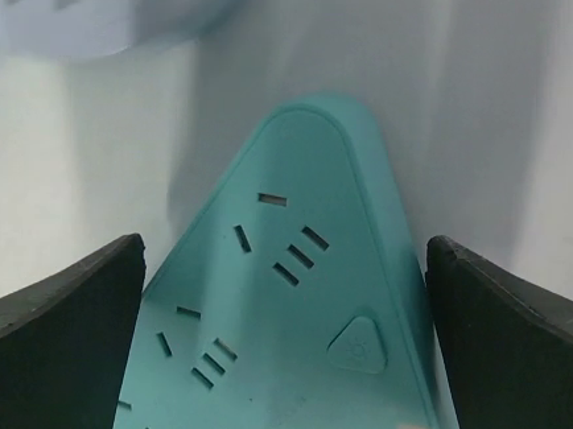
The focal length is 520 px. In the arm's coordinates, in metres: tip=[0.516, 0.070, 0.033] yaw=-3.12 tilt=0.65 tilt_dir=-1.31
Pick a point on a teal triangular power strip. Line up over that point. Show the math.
Teal triangular power strip: at (280, 354)
Spot straight below the gripper: (284, 243)
Error right in the image ~ 0.004 m
Error up in the image ~ -0.020 m
Image right, in the arm's axes = (cos(yaw), sin(yaw)) = (cos(-3.12), sin(-3.12)) = (-1.000, -0.022)
Image up, in the arm's axes = (-sin(yaw), cos(yaw)) = (0.022, -1.000)
Move = error right * image right + error up * image up = 0.004 * (-1.000, -0.022) + (-0.020) * (0.022, -1.000) = (-0.004, 0.020) m
Goal = tip + move = (0.516, 0.070) + (-0.004, 0.020) = (0.512, 0.090) m
Length of the move = sqrt((-0.004)**2 + 0.020**2) = 0.02040 m
Lined up before moving (within 0.02 m)? 0.02040 >= 0.02, so no
